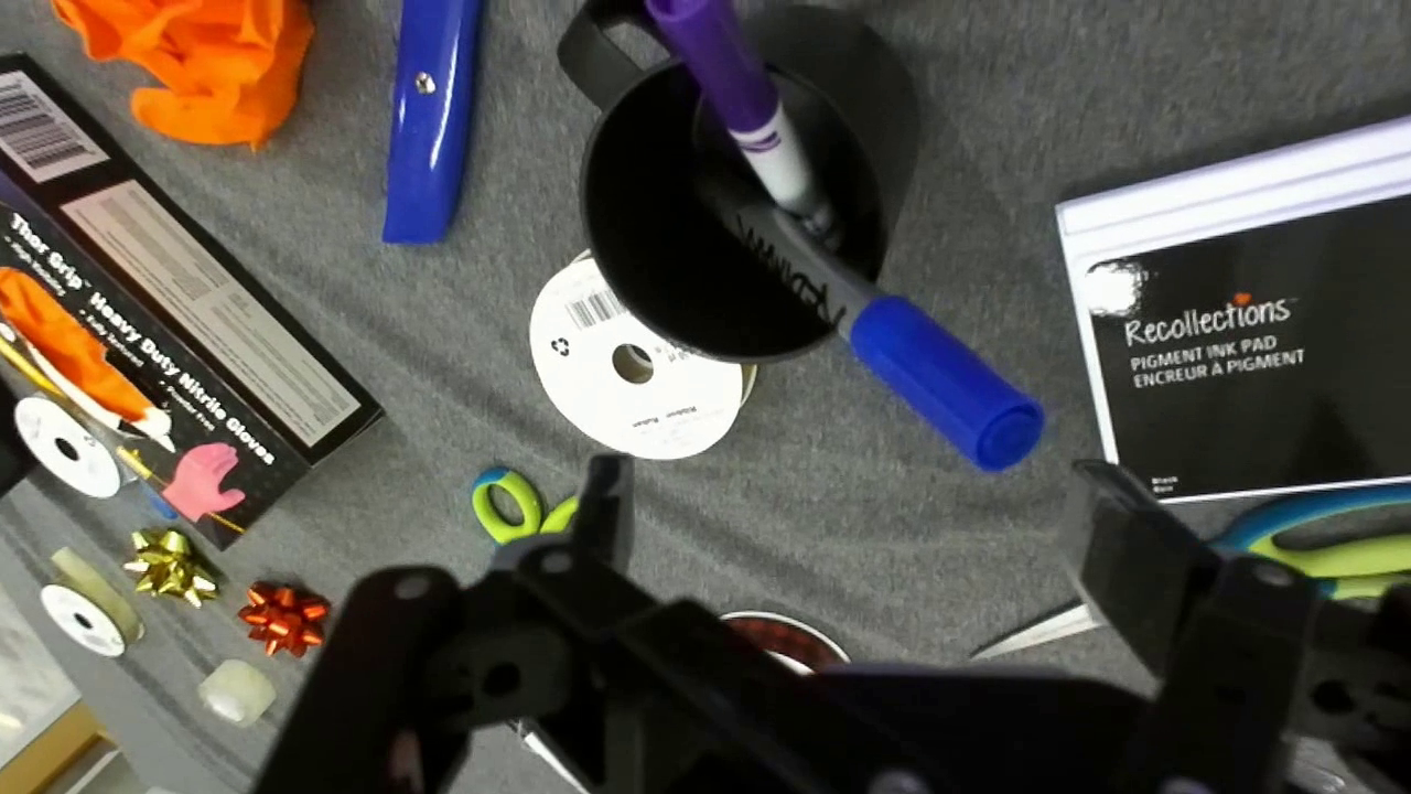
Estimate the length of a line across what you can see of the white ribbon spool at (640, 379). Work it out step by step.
Physical size: about 10.2 cm
Edge pixels: (534, 306), (722, 436)
Size in the image = sqrt((722 - 534)^2 + (436 - 306)^2) = 229 px
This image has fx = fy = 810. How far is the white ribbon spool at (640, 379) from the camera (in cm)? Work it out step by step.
Distance from the camera = focal length * physical size / size in the image = 810 * 10.2 / 229 = 36.1 cm
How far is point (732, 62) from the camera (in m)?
0.161
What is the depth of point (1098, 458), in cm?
31.5
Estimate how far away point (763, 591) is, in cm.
42.7
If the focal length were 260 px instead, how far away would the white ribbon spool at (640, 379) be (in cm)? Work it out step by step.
Distance from the camera = focal length * physical size / size in the image = 260 * 10.2 / 229 = 11.6 cm
